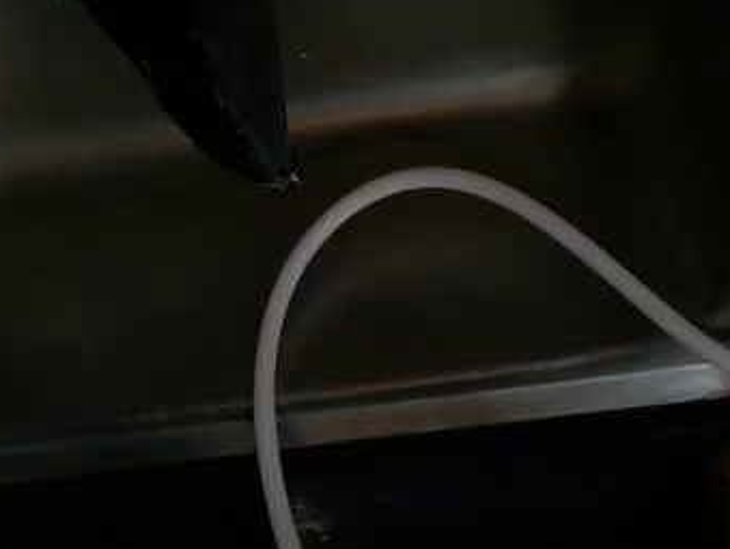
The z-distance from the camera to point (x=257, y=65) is 90 millimetres.
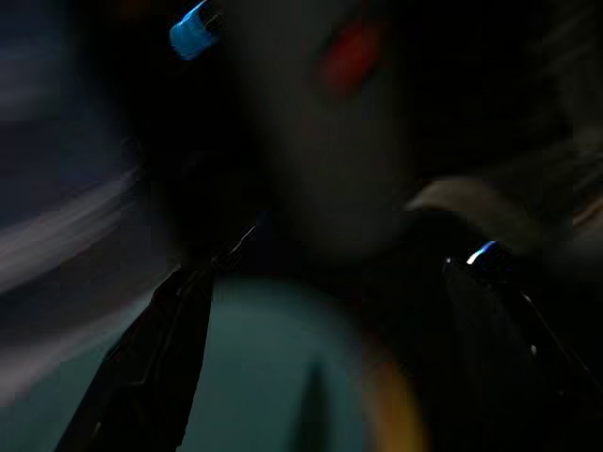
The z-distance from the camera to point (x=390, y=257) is 316 millimetres.
